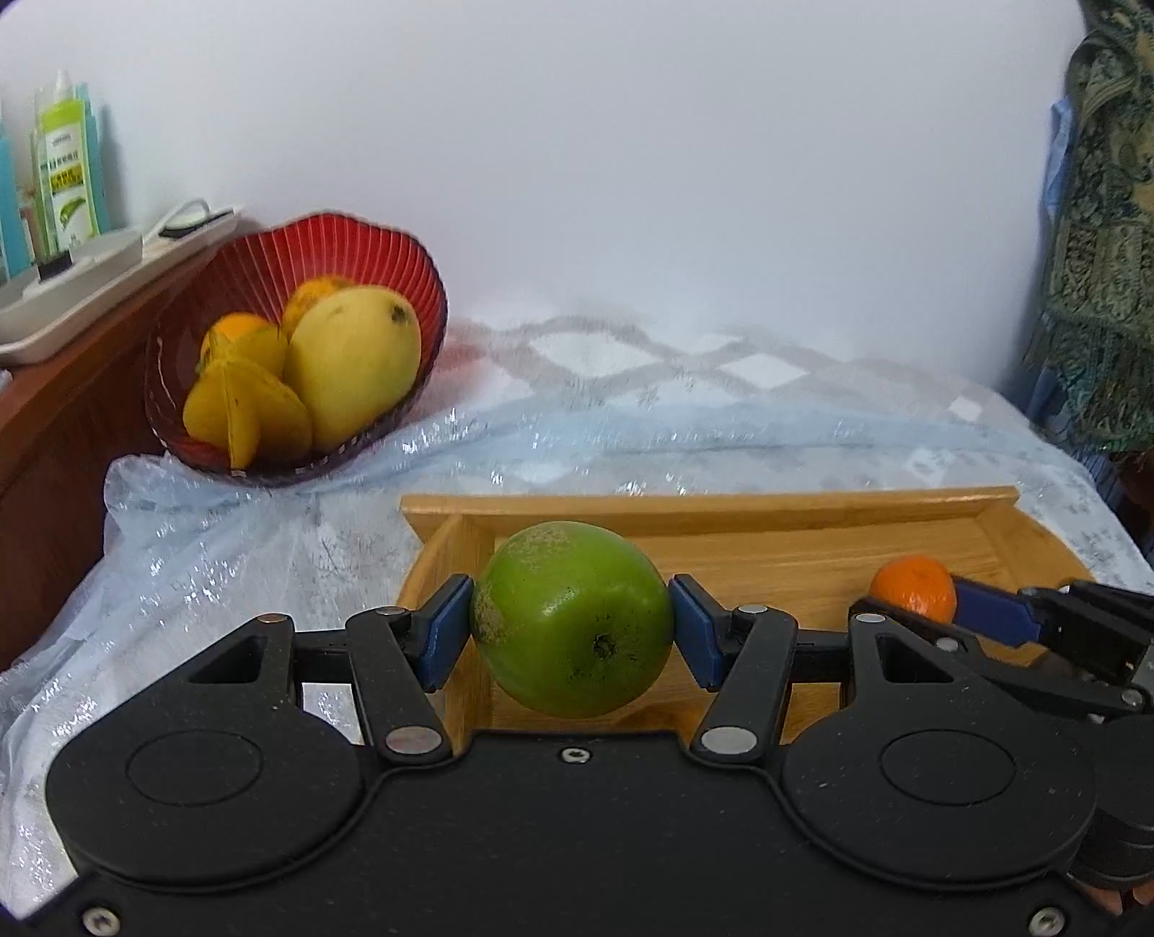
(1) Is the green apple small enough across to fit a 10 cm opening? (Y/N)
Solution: Y.
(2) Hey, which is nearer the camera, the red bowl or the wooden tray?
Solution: The wooden tray.
